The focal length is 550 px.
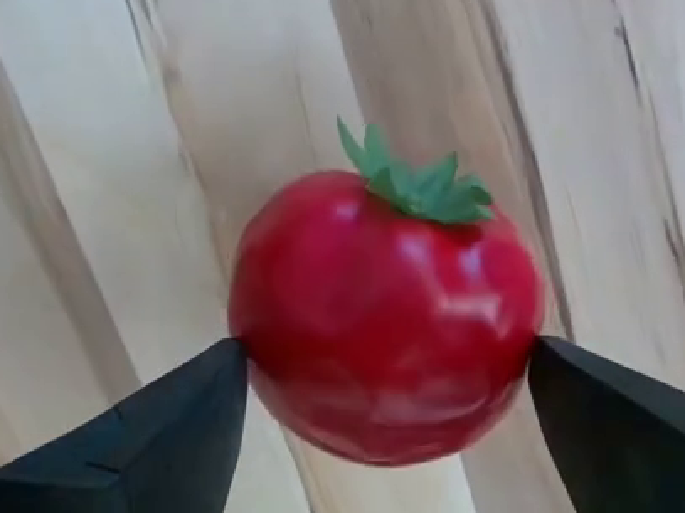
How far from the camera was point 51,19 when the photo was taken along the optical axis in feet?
0.460

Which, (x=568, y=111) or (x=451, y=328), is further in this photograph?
(x=568, y=111)

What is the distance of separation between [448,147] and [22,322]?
0.434 ft

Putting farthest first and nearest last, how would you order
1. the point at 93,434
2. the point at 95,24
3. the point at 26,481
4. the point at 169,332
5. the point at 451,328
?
the point at 169,332
the point at 95,24
the point at 451,328
the point at 93,434
the point at 26,481

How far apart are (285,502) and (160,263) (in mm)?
88

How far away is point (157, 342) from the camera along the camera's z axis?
0.531 feet

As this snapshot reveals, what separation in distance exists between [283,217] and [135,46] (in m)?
0.074

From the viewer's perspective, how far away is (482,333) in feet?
0.323

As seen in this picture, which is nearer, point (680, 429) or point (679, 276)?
point (680, 429)

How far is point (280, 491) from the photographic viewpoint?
0.176 metres

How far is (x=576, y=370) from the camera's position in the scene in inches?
3.46

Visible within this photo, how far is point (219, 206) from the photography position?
0.153m

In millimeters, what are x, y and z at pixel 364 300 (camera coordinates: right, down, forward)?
(4, 8, 96)

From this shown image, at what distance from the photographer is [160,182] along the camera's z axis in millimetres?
151

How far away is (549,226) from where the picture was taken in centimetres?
15.9

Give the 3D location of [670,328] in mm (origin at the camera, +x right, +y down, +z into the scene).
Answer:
(103, 23, 169)

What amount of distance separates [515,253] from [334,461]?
0.102m

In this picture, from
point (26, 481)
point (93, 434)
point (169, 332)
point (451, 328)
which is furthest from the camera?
point (169, 332)

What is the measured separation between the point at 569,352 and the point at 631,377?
12 mm

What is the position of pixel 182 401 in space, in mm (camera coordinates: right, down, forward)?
(-22, 20, 74)

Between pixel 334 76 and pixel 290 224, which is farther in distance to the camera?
pixel 334 76

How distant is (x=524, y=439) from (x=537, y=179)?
8.4cm

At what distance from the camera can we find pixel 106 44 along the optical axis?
142mm
